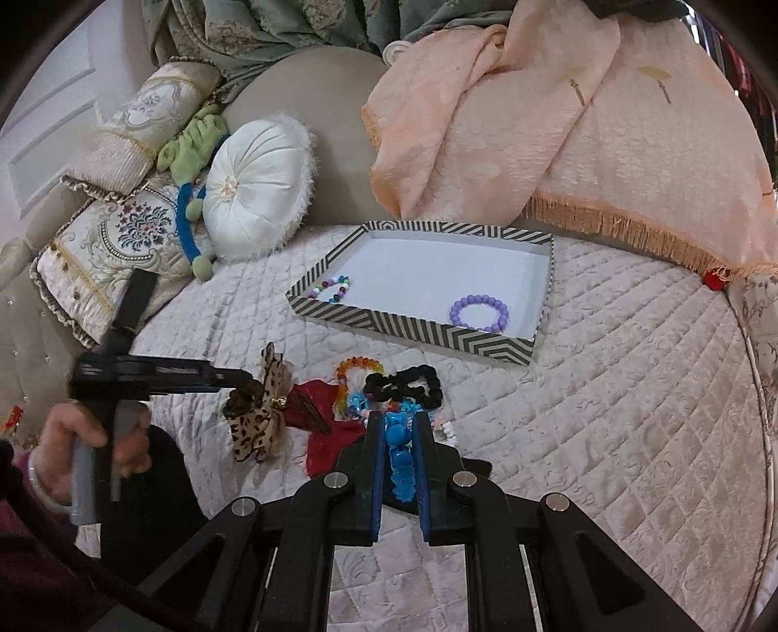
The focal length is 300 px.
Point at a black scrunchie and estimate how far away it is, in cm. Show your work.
Location: (379, 387)
Opposite edges: (366, 377), (441, 389)
Span in pixels = √((441 - 366)² + (389 - 377)²) = 76 px
Actual span ≈ 6.9 cm
Distance = focal length × actual span / span in pixels = 300 × 6.9 / 76 = 27.2 cm
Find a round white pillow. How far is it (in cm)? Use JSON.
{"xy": [260, 178], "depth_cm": 54.2}
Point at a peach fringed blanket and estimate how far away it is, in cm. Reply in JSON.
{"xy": [582, 121], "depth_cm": 28.5}
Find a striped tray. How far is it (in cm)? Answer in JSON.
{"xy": [503, 347], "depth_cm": 27.2}
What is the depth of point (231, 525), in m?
0.052
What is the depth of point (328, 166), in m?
0.612
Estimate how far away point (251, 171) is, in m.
0.546
